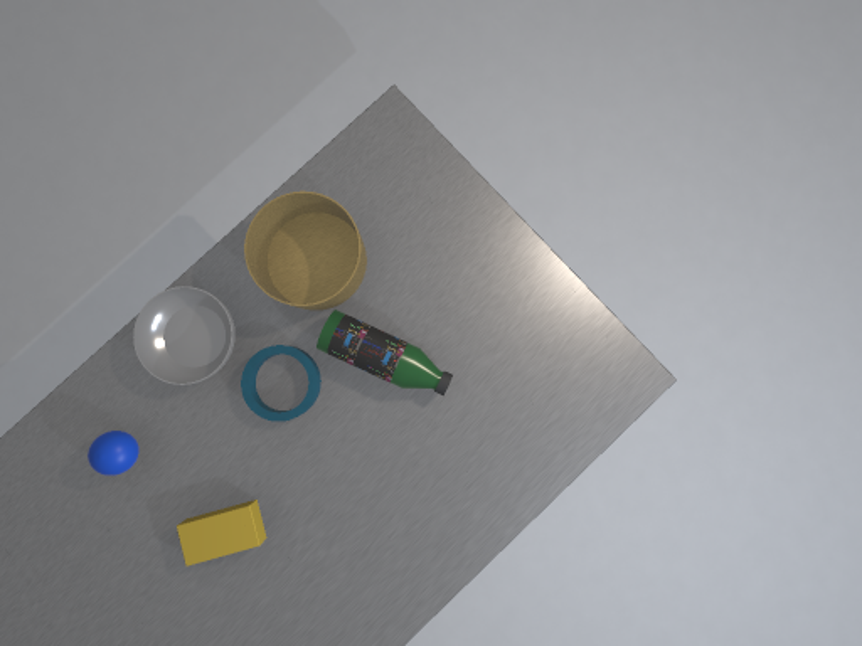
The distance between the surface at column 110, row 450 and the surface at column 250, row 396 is 7 inches.
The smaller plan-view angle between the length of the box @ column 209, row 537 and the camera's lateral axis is 15°.
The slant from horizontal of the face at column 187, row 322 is 0°.
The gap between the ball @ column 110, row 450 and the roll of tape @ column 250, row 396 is 6 inches.
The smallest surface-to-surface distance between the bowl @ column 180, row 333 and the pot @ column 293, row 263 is 2 inches.
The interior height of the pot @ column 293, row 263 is 3 inches.
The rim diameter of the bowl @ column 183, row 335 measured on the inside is 5 inches.
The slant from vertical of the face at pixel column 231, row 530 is 90°.
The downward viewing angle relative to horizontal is 86°.
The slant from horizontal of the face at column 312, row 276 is 0°.
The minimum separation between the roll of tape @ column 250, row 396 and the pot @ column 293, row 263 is 2 inches.
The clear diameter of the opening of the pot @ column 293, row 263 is 5 inches.
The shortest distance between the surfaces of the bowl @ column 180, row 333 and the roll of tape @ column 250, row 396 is 1 inch.
